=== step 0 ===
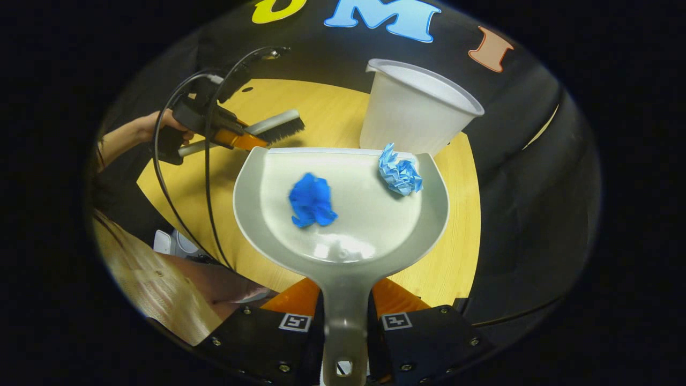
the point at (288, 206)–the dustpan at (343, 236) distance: 62 mm.
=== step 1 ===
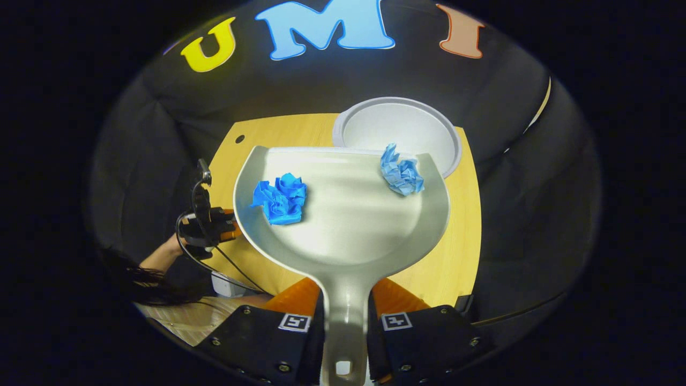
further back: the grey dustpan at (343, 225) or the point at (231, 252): The point at (231, 252).
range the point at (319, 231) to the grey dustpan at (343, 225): 24 mm.
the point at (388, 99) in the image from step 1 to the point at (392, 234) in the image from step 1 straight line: 320 mm.
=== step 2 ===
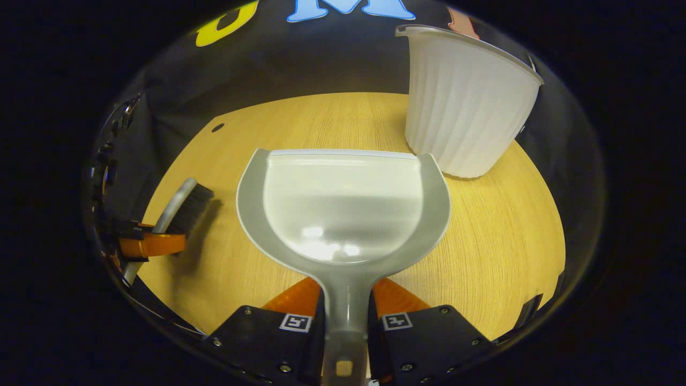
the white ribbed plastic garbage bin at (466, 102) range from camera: 127 mm.
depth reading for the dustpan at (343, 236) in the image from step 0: 152 mm.
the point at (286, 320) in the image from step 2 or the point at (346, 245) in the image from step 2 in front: The point at (286, 320) in the image from step 2.
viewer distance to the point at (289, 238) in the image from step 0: 148 mm.
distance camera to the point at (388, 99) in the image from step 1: 306 mm.
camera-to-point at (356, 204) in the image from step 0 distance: 164 mm.
